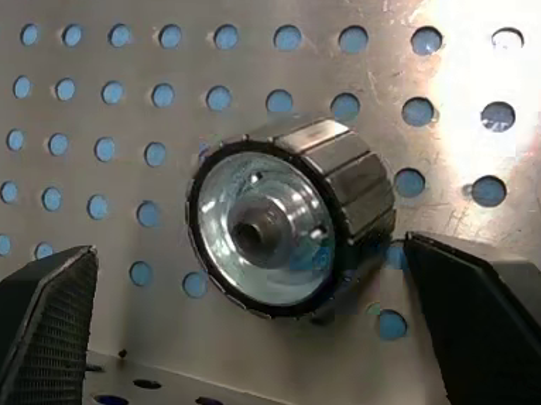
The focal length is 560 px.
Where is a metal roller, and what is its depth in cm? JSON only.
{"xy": [291, 199], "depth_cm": 10.6}
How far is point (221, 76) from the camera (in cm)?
13.8
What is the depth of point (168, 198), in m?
0.142
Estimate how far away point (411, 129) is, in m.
0.118
